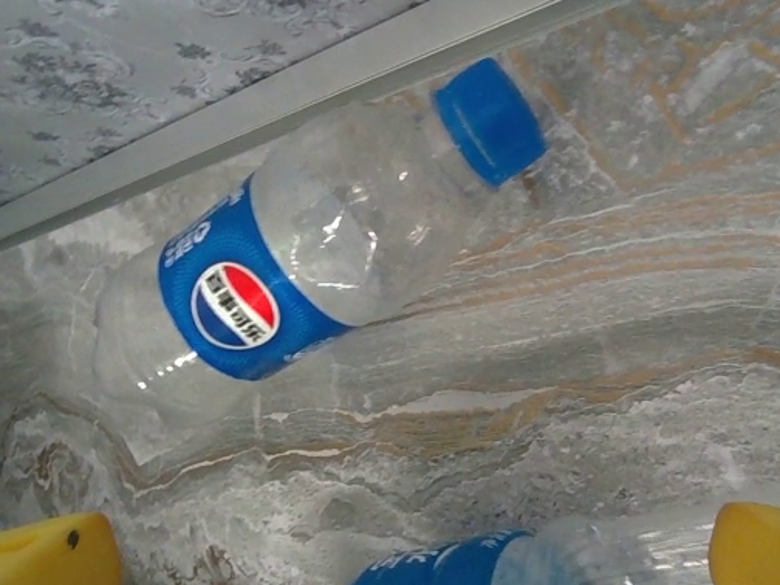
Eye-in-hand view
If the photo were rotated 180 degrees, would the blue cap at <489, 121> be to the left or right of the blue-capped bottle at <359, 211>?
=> left
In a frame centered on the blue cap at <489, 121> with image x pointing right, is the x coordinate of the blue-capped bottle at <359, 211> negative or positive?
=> negative
